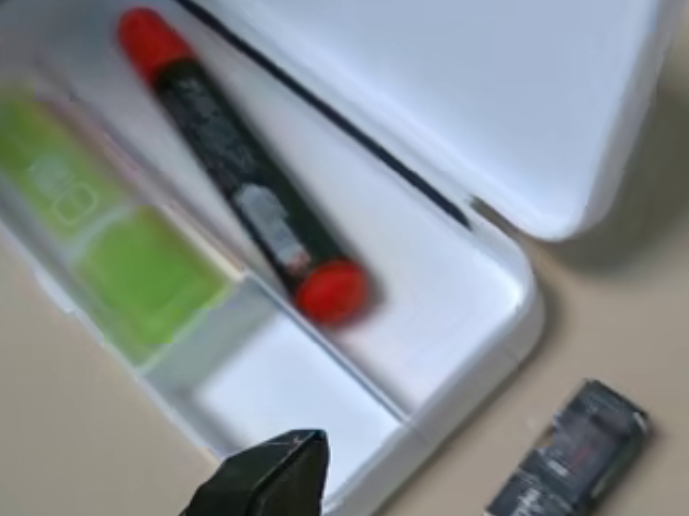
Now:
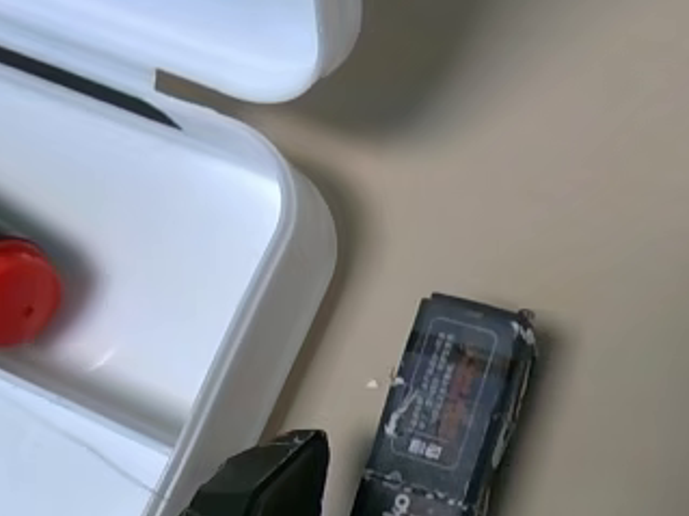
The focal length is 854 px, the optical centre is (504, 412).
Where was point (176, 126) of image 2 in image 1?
[472, 231]
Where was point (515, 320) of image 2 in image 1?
[637, 412]
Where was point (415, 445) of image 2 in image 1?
[552, 464]
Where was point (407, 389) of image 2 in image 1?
[558, 430]
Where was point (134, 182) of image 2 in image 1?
[432, 254]
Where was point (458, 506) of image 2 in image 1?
[566, 508]
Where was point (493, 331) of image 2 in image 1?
[622, 414]
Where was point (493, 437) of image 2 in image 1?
[599, 477]
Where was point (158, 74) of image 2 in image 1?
[475, 199]
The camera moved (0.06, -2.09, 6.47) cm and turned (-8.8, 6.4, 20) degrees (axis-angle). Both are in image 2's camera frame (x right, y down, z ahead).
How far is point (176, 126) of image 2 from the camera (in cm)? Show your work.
Same point in image 1: (472, 231)
Lens distortion: small
Corrected for the turn = (472, 231) rotated by (8.8, -6.4, -20) degrees = (286, 128)
Disparity in x = 286 − 176 = 110 px
Pixels from centre = 286 − 504 = -218 px
Depth = (focal length × move right − pixels from centre × move ahead) / disparity = (854 × 0.06 − (-218) × 6.47) / 110 = (51.24 − (-1410.46)) / 110 = 1461.7 / 110 = 13.3 cm
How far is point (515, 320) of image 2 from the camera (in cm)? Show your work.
Same point in image 1: (637, 412)
Lens distortion: small
Corrected for the turn = (637, 412) rotated by (8.8, -6.4, -20) degrees = (513, 254)
Disparity in y = 254 − 320 = -66 px
Pixels from centre = 254 − 412 = -158 px
Depth = (focal length × move down − pixels from centre × move ahead) / disparity = (854 × (-2.09) − (-158) × 6.47) / (-66) = (-1784.86 − (-1022.26)) / (-66) = -762.6 / (-66) = 11.6 cm
